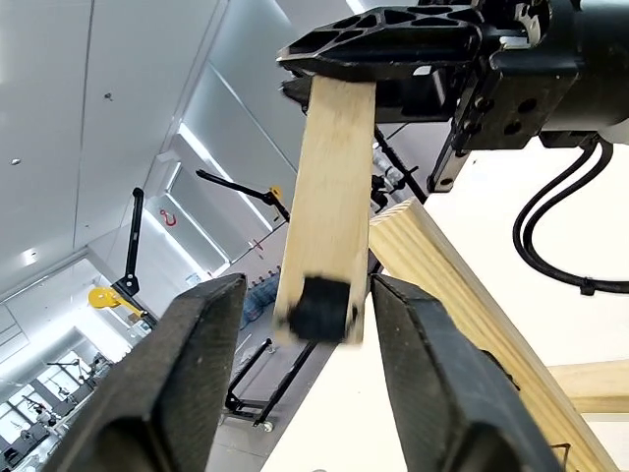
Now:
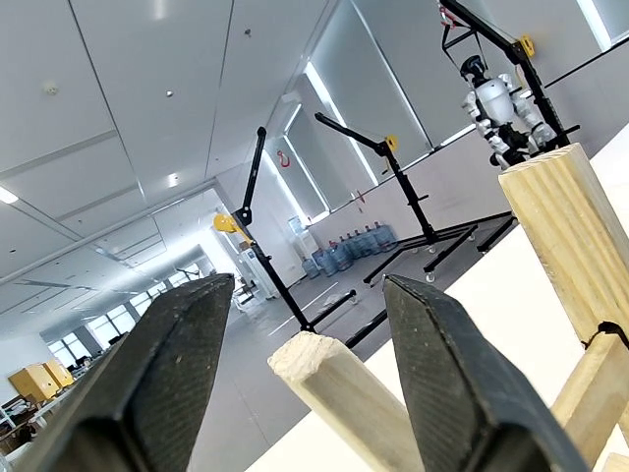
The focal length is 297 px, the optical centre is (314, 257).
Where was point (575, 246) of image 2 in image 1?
[435, 286]
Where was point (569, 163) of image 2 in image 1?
[412, 216]
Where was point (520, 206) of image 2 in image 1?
[383, 256]
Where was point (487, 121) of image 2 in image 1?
hidden
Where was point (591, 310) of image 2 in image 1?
hidden
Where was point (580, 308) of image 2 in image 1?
hidden
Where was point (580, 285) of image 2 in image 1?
hidden
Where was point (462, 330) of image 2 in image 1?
on the gripper
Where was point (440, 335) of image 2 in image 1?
on the gripper
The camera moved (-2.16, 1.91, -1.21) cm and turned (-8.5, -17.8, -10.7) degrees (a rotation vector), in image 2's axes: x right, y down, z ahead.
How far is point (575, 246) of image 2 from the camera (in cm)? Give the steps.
Match in image 1: (435, 286)
Lens distortion: small
With the camera's turn undone = (435, 286) rotated by (8.5, 17.8, 10.7) degrees = (555, 279)
Shift in y = 279 - 246 = 33 px
Pixels from centre = 279 - 257 = 22 px
Depth = (focal length * move down - pixels from centre * move ahead) / shift = (297 * 1.91 - 22 * (-1.21)) / 33 = (567.27 - (-26.62)) / 33 = 593.89 / 33 = 18.0 cm
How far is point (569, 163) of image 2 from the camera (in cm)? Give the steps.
Match in image 1: (412, 216)
Lens distortion: small
With the camera's turn undone = (412, 216) rotated by (8.5, 17.8, 10.7) degrees = (548, 191)
Shift in y = 191 - 163 = 28 px
Pixels from centre = 191 - 257 = -66 px
Depth = (focal length * move down - pixels from centre * move ahead) / shift = (297 * 1.91 - (-66) * (-1.21)) / 28 = (567.27 - 79.86) / 28 = 487.41 / 28 = 17.4 cm
